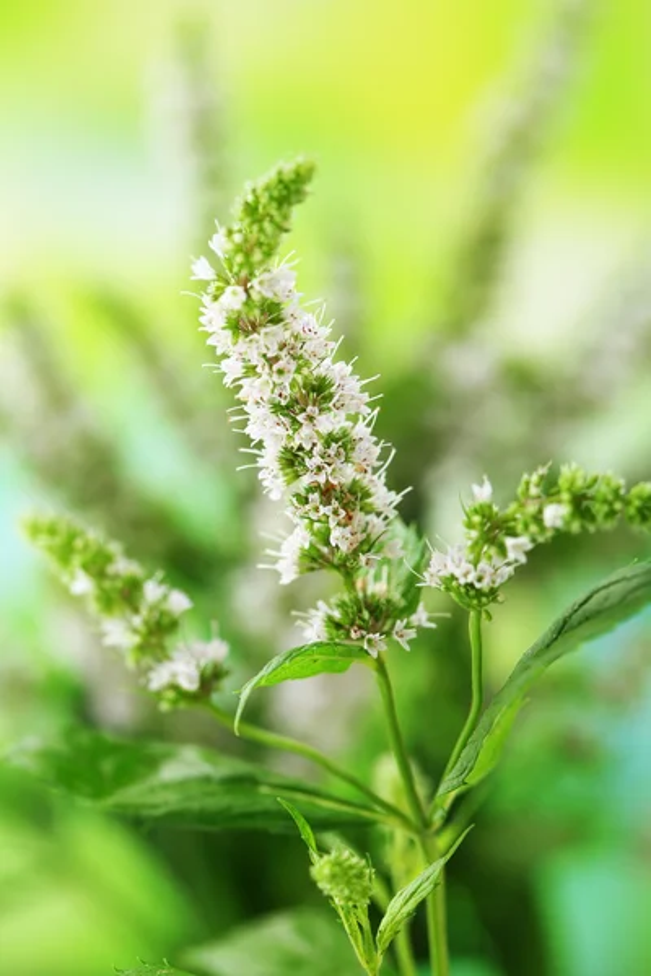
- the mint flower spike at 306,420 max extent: 4.5 centimeters.
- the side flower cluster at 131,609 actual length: 2.8 centimeters.
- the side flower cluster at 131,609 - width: 0.9 centimeters.
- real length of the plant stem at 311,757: 2.6 centimeters.
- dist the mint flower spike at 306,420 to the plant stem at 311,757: 4.5 centimeters.
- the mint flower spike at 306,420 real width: 1.2 centimeters.
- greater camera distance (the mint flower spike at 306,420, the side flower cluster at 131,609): The side flower cluster.
